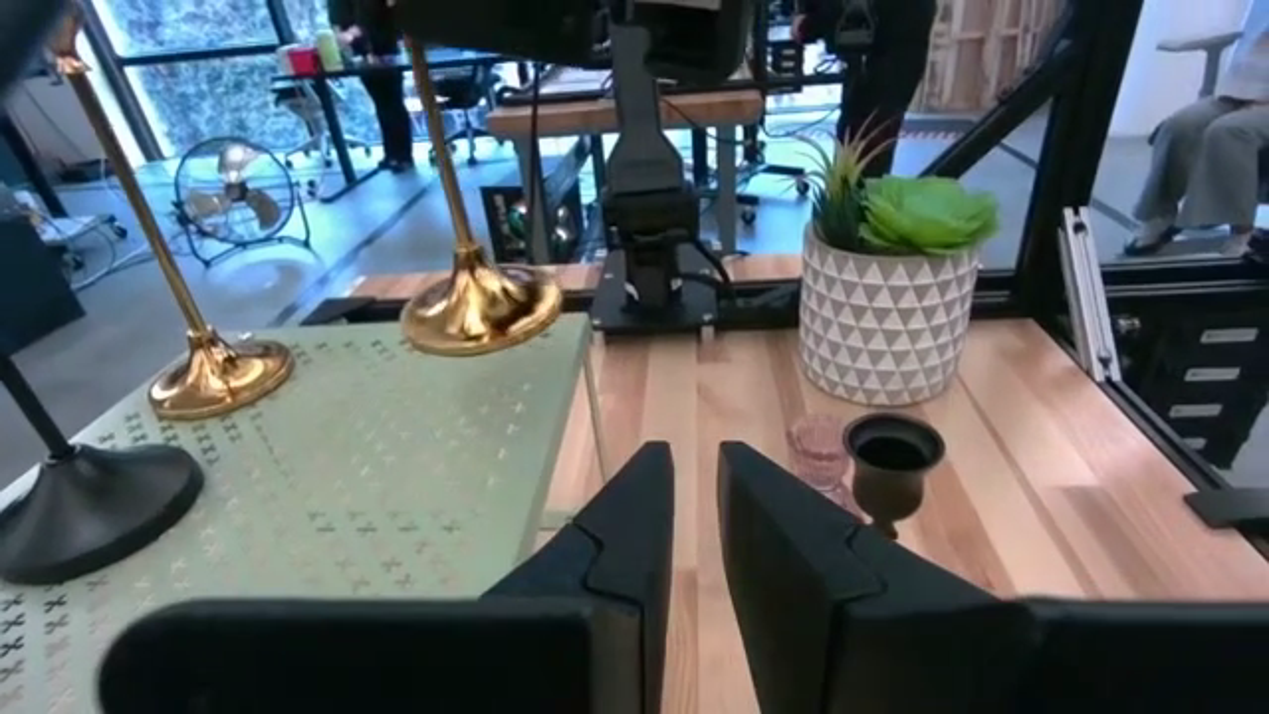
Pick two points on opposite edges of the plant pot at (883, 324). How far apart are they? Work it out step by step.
Real size ≈ 12.8 cm
Opposite edges: (800, 308), (966, 334)
Size in pixels = sqrt((966 - 800)^2 + (334 - 308)^2) = 168 px
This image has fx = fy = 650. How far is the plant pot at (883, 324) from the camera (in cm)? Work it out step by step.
Depth = focal length * real size / size in pixels = 650 * 12.8 / 168 = 49.5 cm
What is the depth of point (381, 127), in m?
4.477
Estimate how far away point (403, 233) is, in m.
3.662
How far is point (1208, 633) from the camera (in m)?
0.035
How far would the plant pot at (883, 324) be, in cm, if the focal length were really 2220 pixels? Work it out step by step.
Depth = focal length * real size / size in pixels = 2220 * 12.8 / 168 = 169.1 cm
